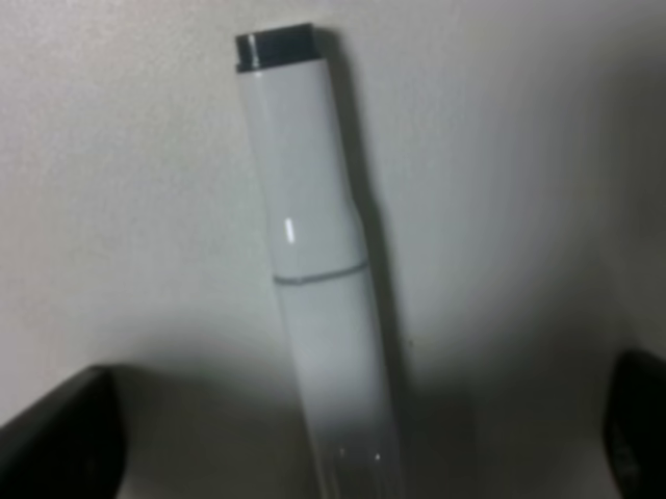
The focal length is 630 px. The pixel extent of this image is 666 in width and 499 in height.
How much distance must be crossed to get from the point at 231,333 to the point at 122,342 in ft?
0.070

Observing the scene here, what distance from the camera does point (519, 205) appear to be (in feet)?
0.376

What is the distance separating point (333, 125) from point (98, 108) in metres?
0.041

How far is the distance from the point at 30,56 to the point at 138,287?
4.4 cm

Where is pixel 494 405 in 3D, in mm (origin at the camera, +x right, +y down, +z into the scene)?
(33, 32, 128)

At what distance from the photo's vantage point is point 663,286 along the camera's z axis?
11.9 centimetres

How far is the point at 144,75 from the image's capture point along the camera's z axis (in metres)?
0.108

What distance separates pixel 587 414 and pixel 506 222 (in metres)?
0.044

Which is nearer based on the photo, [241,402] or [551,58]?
[551,58]

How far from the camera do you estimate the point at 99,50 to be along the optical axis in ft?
0.350

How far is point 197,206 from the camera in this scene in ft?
0.378

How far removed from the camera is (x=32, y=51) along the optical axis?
0.350 feet

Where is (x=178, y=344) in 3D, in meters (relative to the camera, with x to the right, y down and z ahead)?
(-0.030, 0.019, 0.124)

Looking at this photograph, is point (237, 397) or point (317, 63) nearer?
point (317, 63)

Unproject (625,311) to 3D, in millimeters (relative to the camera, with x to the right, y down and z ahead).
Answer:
(56, 12, 121)

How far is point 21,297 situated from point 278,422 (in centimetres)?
5.5

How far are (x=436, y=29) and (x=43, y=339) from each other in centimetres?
9.3

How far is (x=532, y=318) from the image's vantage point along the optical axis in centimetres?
12.2

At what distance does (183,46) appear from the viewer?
0.106m

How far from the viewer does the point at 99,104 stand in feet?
0.359
